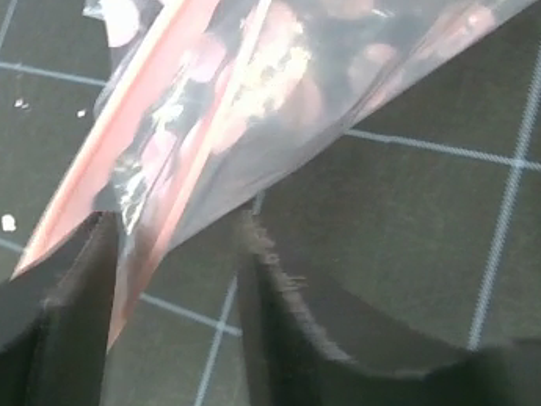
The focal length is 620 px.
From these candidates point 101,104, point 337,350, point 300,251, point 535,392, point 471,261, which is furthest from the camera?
point 101,104

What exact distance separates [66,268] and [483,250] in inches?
8.46

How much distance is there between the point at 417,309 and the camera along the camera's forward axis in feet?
0.92

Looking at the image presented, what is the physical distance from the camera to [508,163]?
279 mm

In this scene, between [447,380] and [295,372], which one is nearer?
[447,380]

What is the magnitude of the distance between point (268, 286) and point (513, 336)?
19.7 centimetres

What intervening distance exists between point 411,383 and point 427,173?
0.25 metres

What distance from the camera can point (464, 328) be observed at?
0.899ft

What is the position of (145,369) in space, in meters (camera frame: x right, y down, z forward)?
(-0.065, 0.085, 0.314)

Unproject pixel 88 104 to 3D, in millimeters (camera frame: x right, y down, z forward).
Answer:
(-108, -59, 352)

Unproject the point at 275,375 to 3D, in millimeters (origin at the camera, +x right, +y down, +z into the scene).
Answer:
(0, 26, 94)

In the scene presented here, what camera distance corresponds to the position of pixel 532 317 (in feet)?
0.88

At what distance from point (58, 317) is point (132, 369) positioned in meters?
0.25

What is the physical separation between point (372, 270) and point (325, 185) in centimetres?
4.5

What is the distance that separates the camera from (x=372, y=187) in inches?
11.62

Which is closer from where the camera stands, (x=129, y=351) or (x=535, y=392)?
(x=535, y=392)

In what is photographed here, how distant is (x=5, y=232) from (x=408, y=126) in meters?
0.24

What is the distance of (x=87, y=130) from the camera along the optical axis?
350 millimetres

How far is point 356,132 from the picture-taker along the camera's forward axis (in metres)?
0.30

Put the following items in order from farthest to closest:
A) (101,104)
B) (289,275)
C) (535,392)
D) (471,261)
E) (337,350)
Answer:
(101,104)
(471,261)
(289,275)
(337,350)
(535,392)

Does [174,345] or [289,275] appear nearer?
[289,275]

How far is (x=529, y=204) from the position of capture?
274 mm

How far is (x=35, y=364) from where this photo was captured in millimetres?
70
